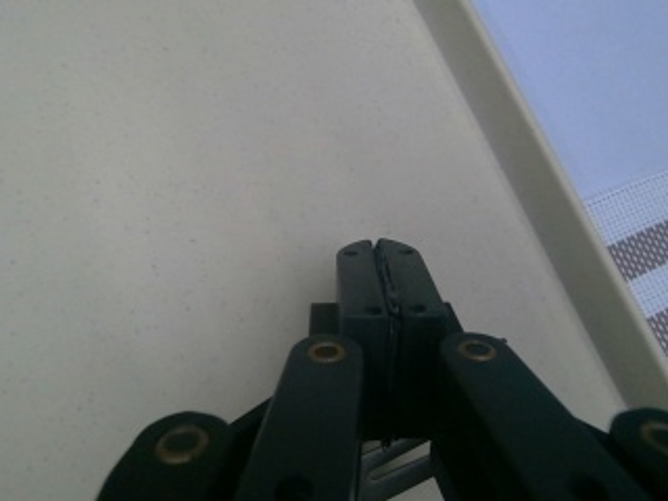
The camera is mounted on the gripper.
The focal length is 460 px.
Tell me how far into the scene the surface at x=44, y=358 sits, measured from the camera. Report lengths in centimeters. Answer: 10.1 centimeters.
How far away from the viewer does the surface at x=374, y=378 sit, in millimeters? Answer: 75 millimeters.
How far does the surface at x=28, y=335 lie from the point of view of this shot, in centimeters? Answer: 10.2 centimeters.
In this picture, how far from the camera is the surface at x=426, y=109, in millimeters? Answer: 133 millimeters.
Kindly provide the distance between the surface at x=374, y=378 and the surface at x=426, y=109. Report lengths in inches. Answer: 3.5 inches.
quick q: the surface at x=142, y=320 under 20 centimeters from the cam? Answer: Yes.
